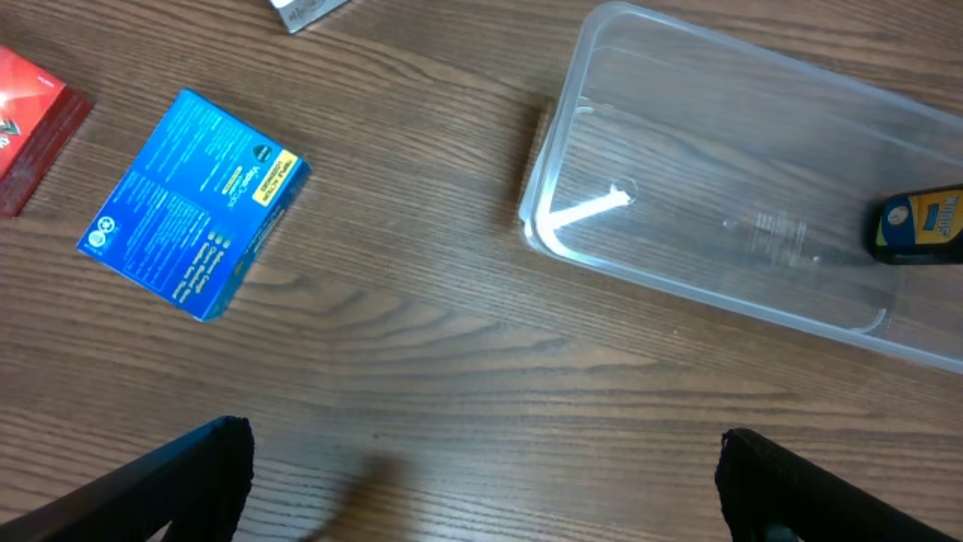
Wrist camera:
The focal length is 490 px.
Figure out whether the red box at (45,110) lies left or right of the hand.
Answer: left
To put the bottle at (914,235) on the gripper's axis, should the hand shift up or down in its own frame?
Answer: down
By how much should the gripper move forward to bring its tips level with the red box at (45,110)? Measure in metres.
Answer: roughly 0.212 metres
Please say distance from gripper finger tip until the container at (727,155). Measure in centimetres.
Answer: roughly 33.4 centimetres
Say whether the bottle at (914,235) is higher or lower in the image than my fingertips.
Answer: higher
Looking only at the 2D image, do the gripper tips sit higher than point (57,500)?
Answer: yes
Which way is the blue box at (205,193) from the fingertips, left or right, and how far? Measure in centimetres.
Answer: left: 16.0 centimetres
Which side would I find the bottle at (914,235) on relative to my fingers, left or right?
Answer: right
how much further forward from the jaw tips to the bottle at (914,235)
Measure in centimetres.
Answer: roughly 23.5 centimetres
